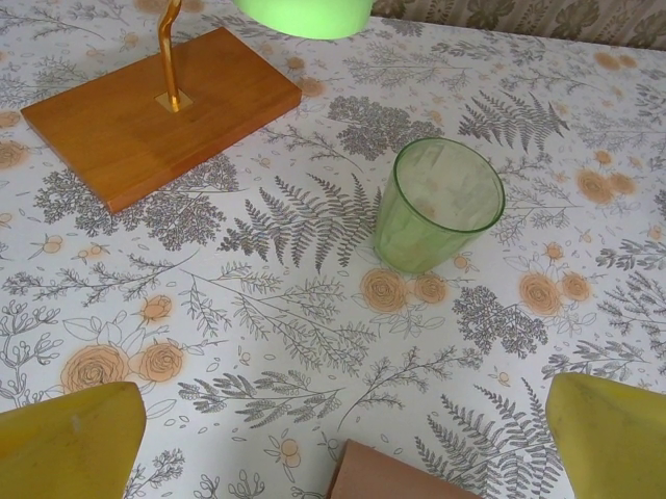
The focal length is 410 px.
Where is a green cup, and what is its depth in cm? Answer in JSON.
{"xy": [442, 200], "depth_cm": 33.6}
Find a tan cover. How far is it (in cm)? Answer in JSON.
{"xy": [366, 473], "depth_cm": 24.9}
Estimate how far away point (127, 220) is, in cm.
32.1
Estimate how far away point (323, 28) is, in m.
0.207
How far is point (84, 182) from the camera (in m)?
0.317
